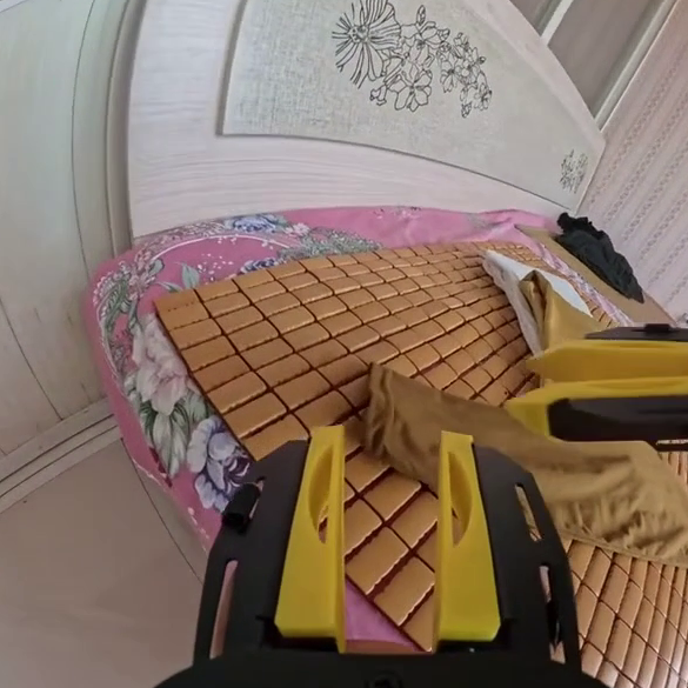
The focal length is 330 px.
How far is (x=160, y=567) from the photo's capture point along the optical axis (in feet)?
1.576

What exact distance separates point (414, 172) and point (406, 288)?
0.338m

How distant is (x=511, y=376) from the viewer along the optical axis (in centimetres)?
29.8

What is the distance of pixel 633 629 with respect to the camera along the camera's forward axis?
0.369 ft

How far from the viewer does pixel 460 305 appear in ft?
1.225

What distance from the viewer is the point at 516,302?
1.314 ft

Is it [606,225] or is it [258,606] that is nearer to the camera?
[258,606]

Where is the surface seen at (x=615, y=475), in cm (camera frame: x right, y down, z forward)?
(24.0, 10.5, 21.0)

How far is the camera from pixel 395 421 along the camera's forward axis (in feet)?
0.703

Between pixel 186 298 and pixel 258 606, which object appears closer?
pixel 258 606

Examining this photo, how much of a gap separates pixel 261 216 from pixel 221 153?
0.099m

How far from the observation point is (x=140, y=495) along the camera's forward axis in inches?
22.22

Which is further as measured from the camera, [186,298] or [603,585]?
[186,298]

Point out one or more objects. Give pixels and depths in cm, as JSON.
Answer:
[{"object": "bamboo mat", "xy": [300, 346], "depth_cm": 25.9}]

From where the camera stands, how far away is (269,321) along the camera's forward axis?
0.272 meters

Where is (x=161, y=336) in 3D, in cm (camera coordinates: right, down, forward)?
(-14.0, -1.1, 24.1)

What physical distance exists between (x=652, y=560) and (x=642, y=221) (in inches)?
67.90

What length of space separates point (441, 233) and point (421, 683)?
0.609 meters
